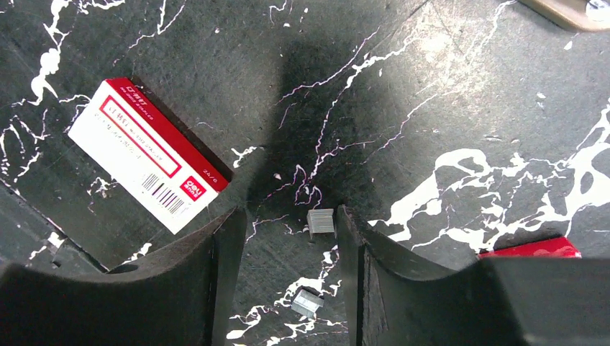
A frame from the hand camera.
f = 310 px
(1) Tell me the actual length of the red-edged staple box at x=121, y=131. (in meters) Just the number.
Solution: 0.067
